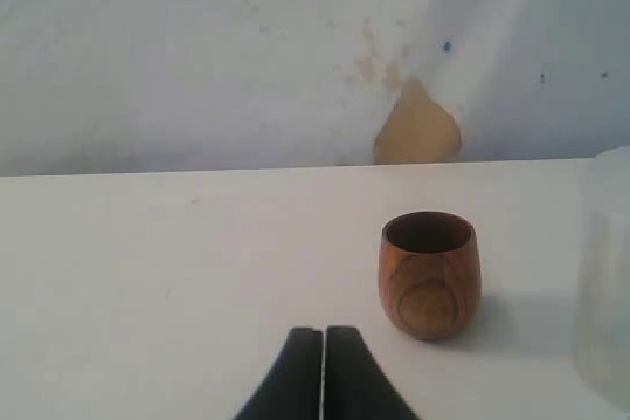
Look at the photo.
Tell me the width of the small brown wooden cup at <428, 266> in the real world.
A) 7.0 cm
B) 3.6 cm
A)
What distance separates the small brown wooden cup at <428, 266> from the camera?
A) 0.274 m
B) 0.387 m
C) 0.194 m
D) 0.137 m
B)
